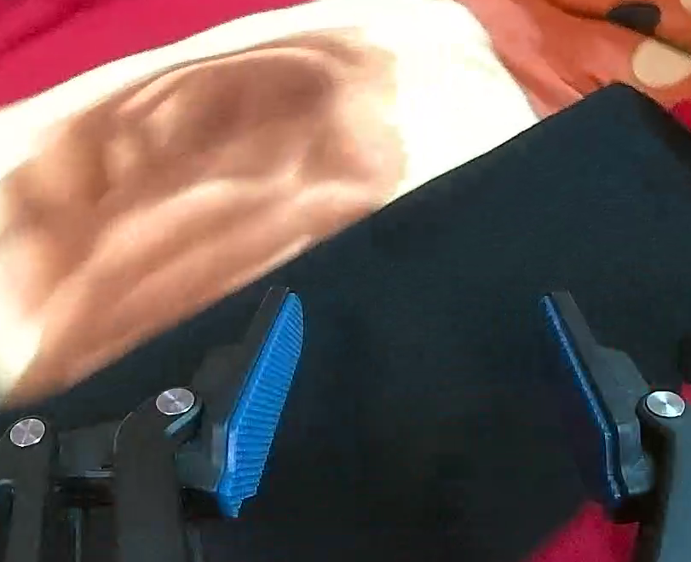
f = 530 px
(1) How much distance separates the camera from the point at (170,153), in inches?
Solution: 7.2 in
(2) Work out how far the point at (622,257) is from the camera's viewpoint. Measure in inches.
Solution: 6.9 in
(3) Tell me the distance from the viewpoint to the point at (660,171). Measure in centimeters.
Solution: 19.1 cm
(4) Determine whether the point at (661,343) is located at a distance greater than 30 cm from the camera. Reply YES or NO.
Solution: NO
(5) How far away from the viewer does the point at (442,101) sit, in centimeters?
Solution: 21.3 cm
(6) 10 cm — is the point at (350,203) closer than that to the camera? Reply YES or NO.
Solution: NO
